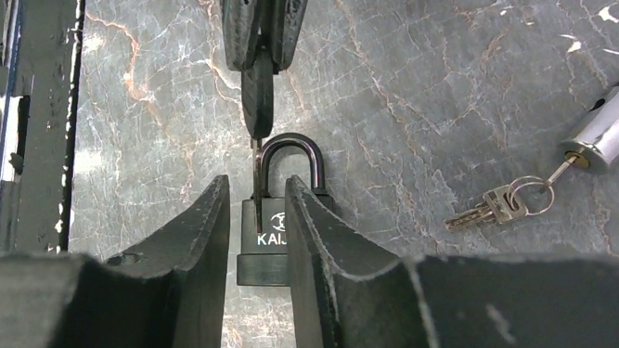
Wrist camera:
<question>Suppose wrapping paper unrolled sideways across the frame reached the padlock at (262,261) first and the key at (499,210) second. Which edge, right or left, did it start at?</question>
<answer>left</answer>
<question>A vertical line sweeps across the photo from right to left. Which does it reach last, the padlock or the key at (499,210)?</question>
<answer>the padlock</answer>
